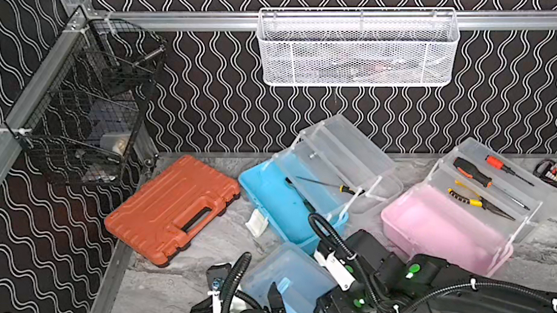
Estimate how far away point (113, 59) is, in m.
1.005
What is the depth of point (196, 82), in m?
1.100
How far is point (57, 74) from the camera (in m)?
0.812
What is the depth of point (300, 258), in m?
0.912
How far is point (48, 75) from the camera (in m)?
0.804
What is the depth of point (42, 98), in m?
0.770
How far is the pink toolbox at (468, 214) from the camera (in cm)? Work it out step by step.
Edge pixels: (425, 174), (511, 255)
Actual size: about 26.1 cm
Size in the image = sqrt((511 - 425)^2 + (255 - 174)^2) = 118 px
Focal length: about 450 px
Distance = focal length * actual size / size in the image = 450 * 26.1 / 118 = 99.5 cm
